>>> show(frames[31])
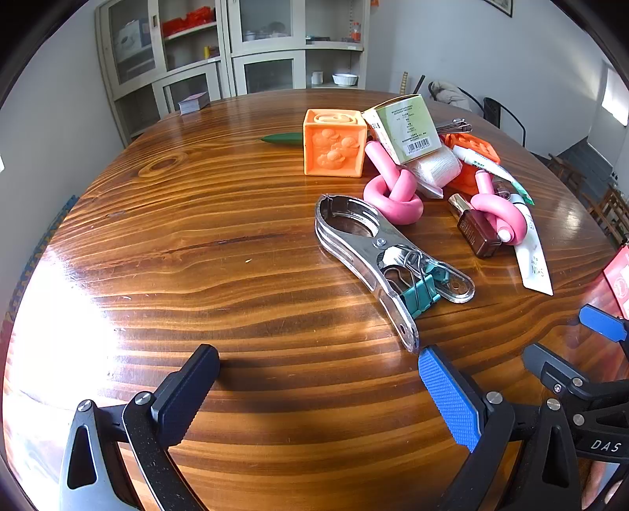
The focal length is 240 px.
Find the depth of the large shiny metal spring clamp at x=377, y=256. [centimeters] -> The large shiny metal spring clamp at x=377, y=256 sits about 12.7 cm away.
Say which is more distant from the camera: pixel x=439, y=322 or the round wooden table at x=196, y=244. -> Probably the round wooden table at x=196, y=244.
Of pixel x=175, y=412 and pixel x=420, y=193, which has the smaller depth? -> Pixel x=175, y=412, by the look of it.
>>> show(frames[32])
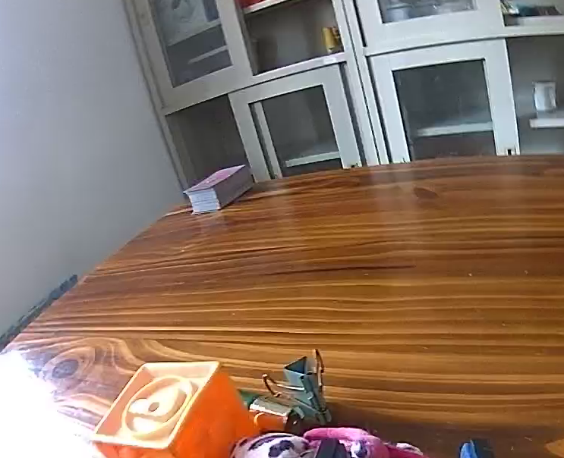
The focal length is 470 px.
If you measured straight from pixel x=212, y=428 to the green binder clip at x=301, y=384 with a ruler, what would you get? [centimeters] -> Approximately 4.9 cm.
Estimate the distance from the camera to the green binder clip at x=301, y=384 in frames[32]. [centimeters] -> The depth is 21.5 cm.
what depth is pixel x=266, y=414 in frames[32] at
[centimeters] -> I'd say 21.8 cm.
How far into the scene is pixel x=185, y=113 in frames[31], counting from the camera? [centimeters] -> Depth: 43.6 cm.
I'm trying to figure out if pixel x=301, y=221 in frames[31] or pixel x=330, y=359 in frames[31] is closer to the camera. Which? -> Pixel x=330, y=359 in frames[31], by the look of it.
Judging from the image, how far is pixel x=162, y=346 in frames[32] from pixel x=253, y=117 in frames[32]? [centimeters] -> 139.6 cm
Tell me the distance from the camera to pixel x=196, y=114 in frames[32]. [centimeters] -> Somewhere near 183.1 cm.
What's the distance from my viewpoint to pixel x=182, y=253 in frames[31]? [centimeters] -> Close to 15.4 cm.
